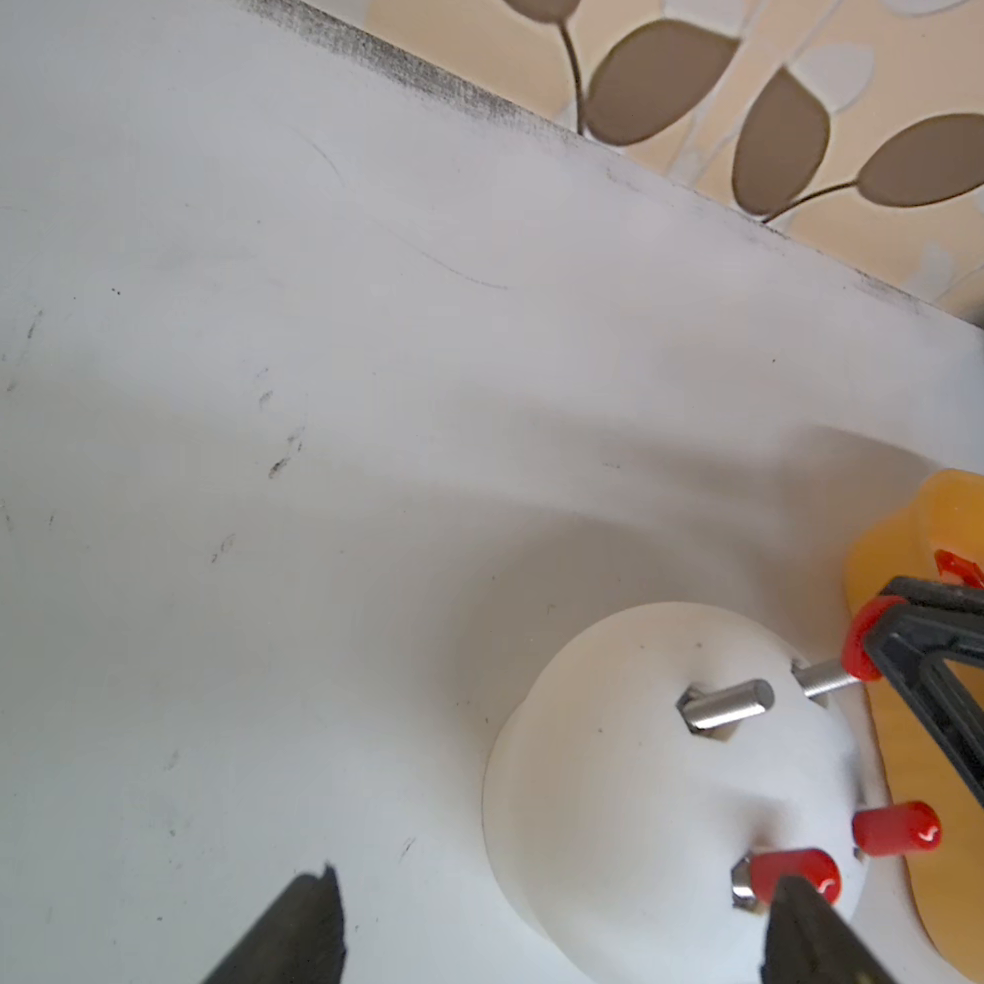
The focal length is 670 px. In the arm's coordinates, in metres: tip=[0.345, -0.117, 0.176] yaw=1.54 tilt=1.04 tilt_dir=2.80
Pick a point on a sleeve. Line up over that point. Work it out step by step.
Sleeve: at (856, 646)
Spot straight below the gripper: (329, 915)
Gap right in the picture ≈ 0.109 m
Gap up in the picture ≈ 0.061 m
Picture right, in the arm's axes = (cos(yaw), sin(yaw)) = (cos(1.54), sin(1.54)) = (0.031, 1.000)
Picture up, in the arm's axes = (-sin(yaw), cos(yaw)) = (-1.000, 0.031)
Move = gap right × picture right + gap up × picture up = 0.109 × (0.031, 1.000) + 0.061 × (-1.000, 0.031) = (-0.058, 0.111) m
Target = tip + move = (0.345, -0.117) + (-0.058, 0.111) = (0.287, -0.006) m
Distance to move = √((-0.058)² + 0.111²) = 0.125 m
Already lined up (within 0.02 m)? 0.125 ≥ 0.02, so no
